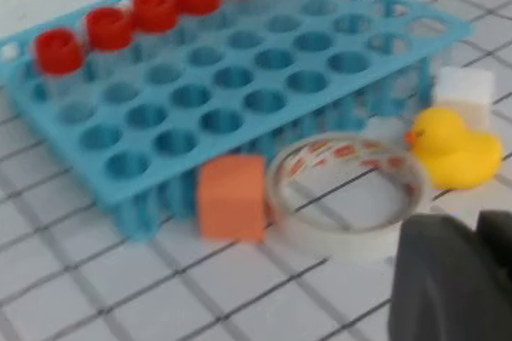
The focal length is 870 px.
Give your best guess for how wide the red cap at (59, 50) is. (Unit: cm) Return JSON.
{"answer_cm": 2.6}
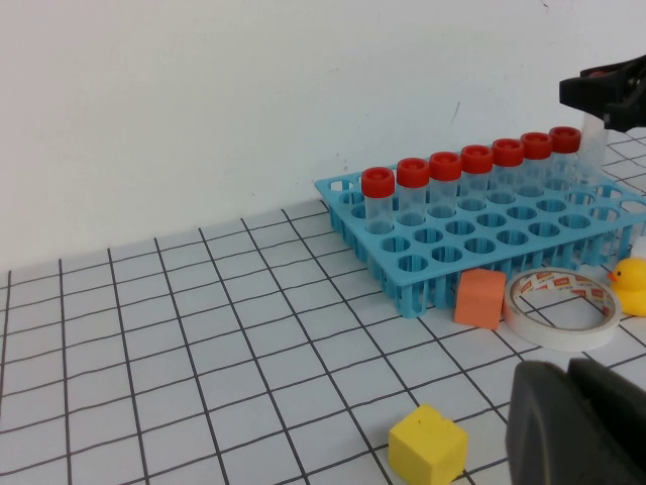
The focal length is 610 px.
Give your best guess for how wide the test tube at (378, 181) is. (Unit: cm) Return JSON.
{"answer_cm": 2.4}
